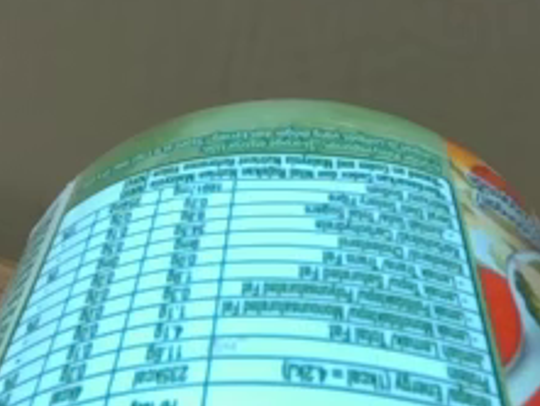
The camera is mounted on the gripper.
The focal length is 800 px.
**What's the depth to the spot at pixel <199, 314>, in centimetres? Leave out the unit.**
6.6

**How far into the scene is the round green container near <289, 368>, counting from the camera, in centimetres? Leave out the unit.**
6.1

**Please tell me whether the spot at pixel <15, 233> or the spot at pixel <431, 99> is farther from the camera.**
spot at pixel <15, 233>

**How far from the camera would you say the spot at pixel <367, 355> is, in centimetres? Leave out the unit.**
6.3

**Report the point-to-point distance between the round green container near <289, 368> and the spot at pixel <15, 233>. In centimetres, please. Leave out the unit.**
24.7

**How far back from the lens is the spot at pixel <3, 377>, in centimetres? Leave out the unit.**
7.1

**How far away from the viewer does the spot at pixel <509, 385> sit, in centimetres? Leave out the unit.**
6.4

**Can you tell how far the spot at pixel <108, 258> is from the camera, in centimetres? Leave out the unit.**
7.5

